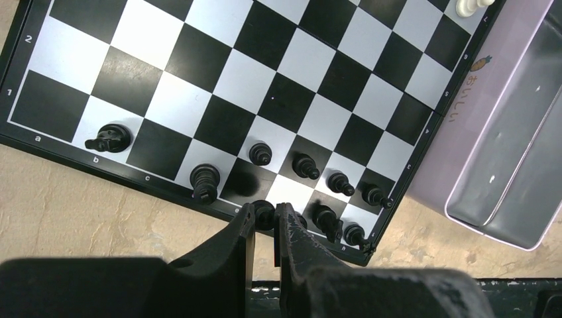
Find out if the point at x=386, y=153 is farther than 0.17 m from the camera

Yes.

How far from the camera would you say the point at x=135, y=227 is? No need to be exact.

0.21 m.

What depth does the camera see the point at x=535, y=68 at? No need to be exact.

0.26 m.

